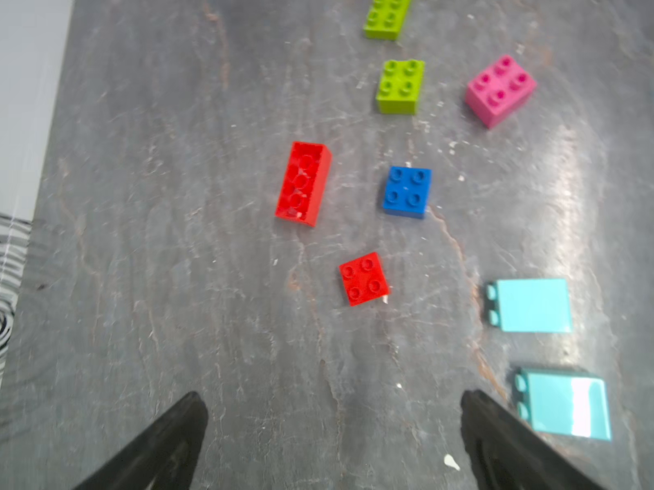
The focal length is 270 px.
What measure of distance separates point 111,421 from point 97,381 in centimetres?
4.6

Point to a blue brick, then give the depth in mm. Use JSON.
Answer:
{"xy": [406, 192], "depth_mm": 206}

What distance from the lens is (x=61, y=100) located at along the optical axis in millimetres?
422

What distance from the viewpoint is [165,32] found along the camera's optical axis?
0.36 meters

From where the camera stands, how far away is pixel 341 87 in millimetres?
259

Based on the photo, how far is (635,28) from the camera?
185 mm

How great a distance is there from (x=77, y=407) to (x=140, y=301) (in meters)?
0.14

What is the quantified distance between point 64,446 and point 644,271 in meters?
0.57

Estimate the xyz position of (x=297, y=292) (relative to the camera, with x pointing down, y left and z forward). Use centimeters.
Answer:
(4.1, 2.6, 24.7)

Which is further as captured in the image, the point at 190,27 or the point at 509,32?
the point at 190,27

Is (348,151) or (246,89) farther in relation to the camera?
(246,89)

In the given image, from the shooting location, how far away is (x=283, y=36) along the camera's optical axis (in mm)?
291

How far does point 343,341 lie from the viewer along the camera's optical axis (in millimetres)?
227

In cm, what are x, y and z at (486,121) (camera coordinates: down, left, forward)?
(-8.7, -12.1, 20.5)

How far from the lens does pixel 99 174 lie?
14.46 inches

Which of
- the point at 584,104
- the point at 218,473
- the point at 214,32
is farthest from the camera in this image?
the point at 214,32

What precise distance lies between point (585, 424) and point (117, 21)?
2.122ft

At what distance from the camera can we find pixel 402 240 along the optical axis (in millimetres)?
221
